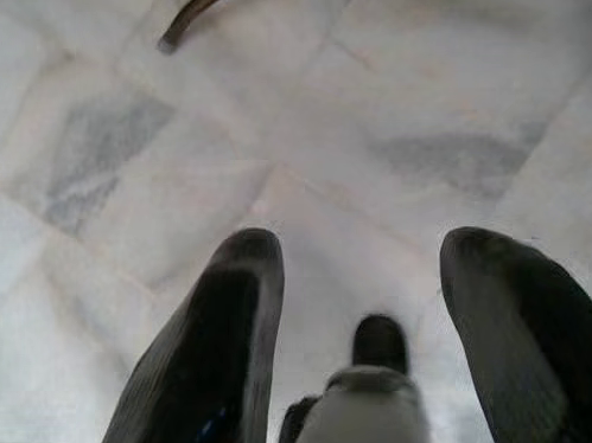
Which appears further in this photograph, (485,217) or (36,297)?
(36,297)

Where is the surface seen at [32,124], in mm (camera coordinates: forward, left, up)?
(781, 428, 157)

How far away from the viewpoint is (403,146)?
2.077ft

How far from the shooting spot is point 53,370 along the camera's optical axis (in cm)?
70.0

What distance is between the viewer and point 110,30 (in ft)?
2.558

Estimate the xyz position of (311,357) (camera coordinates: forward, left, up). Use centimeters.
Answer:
(62.1, -2.0, -17.6)

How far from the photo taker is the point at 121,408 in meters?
0.071

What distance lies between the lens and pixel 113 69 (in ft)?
2.491

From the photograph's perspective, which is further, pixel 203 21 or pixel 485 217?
pixel 203 21

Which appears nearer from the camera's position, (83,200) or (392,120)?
(392,120)

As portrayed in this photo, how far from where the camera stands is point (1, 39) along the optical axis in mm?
836

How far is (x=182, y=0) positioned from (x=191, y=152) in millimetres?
254

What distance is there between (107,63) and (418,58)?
1.587ft

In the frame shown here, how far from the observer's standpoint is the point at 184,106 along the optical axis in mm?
709

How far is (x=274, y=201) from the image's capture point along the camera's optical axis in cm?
65.7

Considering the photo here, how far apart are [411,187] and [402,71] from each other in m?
0.161

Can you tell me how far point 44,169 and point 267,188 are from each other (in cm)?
37.0

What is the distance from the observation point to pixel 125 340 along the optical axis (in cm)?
68.0

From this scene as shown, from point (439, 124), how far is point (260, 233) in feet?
1.914

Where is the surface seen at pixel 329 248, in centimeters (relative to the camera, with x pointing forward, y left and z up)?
(63.5, -4.4, -3.6)

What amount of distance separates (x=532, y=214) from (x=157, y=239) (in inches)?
19.83
